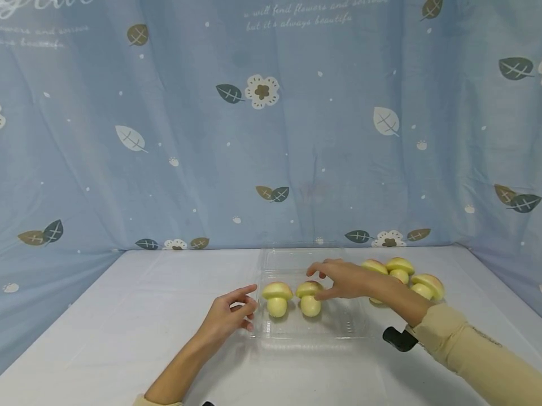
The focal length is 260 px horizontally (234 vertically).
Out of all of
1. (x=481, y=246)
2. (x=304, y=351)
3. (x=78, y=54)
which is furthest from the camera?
(x=481, y=246)

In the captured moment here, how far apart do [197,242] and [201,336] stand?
1.318ft

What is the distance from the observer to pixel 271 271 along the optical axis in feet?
2.068

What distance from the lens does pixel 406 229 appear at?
0.724 meters

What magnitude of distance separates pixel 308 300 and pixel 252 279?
0.149m

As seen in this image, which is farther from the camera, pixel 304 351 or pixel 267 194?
pixel 267 194

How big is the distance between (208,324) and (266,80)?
554 mm

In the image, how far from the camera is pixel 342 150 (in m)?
0.642

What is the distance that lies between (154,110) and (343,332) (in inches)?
26.65

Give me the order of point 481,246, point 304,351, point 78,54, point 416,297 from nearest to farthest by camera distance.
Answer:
point 416,297 < point 304,351 < point 78,54 < point 481,246

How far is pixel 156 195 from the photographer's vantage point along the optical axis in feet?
2.348

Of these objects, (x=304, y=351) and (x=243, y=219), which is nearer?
(x=304, y=351)

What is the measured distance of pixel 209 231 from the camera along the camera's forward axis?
76.2 centimetres

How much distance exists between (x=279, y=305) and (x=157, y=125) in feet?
1.765

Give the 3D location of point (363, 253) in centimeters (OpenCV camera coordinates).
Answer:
(24.6, 15.0, 69.3)

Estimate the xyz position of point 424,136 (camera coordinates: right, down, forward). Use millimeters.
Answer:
(364, -176, 616)

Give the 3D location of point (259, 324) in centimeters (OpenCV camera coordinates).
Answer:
(-2.4, 27.1, 52.7)

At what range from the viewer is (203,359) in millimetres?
398

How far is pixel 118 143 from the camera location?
654 millimetres

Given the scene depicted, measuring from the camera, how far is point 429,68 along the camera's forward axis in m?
0.569

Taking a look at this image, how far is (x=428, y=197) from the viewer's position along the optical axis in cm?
68.6

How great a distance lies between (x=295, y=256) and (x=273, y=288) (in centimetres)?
14.4
